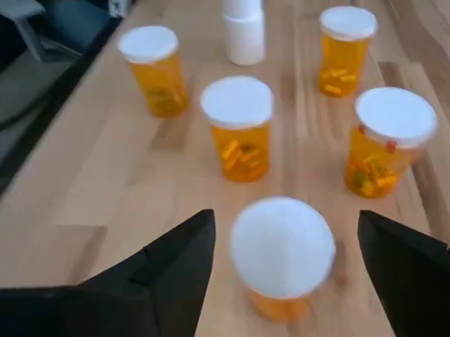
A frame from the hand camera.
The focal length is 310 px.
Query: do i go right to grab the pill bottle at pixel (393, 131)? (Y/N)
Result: Y.
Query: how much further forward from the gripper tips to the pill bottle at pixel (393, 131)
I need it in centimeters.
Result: About 7.0 centimeters along the axis.
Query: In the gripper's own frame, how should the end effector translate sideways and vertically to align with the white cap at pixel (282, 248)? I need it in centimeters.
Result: Go 0.2 centimeters left and 2.1 centimeters down.
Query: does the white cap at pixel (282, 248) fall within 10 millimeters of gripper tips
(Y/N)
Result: N.
